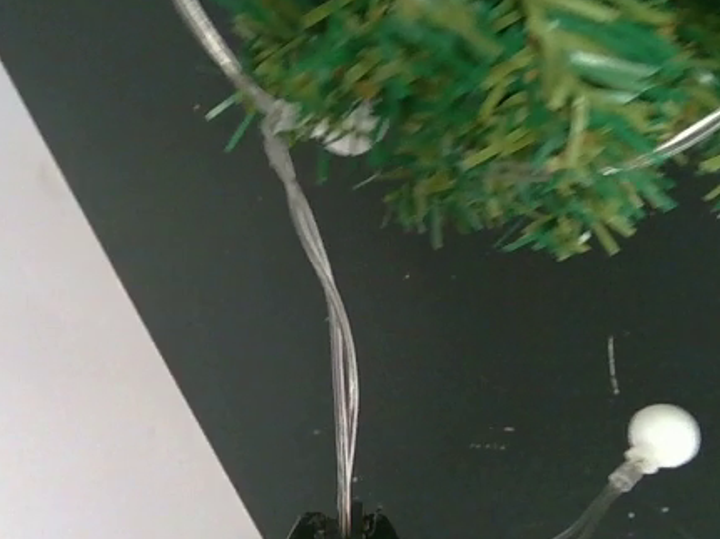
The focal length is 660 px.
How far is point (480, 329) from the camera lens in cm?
45.8

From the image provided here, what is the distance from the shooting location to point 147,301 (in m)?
0.674

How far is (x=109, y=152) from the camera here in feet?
1.985

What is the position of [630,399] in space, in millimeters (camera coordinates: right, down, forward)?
(172, 83, 415)

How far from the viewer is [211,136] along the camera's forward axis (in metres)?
0.523

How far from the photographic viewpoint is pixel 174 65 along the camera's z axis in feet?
1.682

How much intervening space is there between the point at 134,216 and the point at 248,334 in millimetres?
158

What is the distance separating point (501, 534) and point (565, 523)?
64 mm

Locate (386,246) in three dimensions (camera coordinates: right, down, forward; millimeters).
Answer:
(19, -16, 472)

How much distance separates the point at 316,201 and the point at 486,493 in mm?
270

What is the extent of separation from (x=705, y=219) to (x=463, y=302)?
0.530ft

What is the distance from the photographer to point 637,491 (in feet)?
1.446

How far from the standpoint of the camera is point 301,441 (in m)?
0.631

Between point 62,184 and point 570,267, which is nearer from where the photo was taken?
point 570,267

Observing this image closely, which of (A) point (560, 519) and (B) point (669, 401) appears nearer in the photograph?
(B) point (669, 401)

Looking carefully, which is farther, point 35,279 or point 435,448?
point 35,279

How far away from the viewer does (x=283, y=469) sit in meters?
0.670
